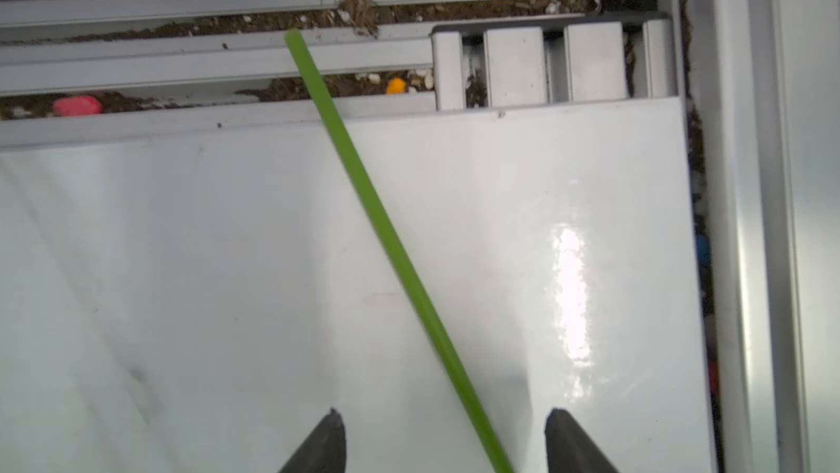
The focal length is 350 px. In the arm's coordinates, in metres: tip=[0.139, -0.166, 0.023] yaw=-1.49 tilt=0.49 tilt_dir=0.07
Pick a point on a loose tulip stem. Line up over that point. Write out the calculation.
Loose tulip stem: at (383, 228)
Spot straight below the gripper: (445, 407)
Gap right in the picture ~ -0.019 m
Gap up in the picture ~ 0.051 m
Picture right, in the arm's axes = (cos(yaw), sin(yaw)) = (cos(-1.49), sin(-1.49)) = (0.081, -0.997)
Picture up, in the arm's axes = (-sin(yaw), cos(yaw)) = (0.997, 0.081)
Move = gap right * picture right + gap up * picture up = -0.019 * (0.081, -0.997) + 0.051 * (0.997, 0.081) = (0.049, 0.023) m
New position = tip + move = (0.139, -0.166) + (0.049, 0.023) = (0.188, -0.143) m
Length of the move = sqrt(0.049**2 + 0.023**2) = 0.054 m
Lined up before the move (within 0.02 m)? 0.054 >= 0.02, so no
